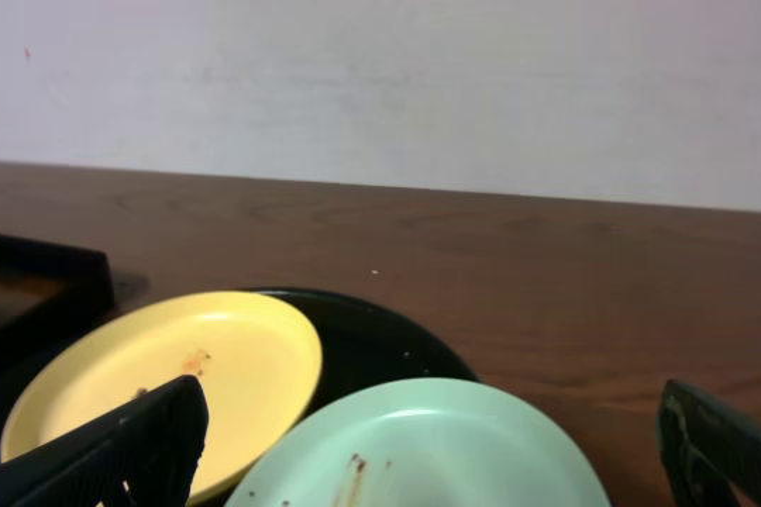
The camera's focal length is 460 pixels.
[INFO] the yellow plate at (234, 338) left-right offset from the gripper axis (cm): left by 15.4
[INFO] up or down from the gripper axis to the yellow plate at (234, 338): down
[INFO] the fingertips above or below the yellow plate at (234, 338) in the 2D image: below
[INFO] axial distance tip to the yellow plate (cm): 22.9
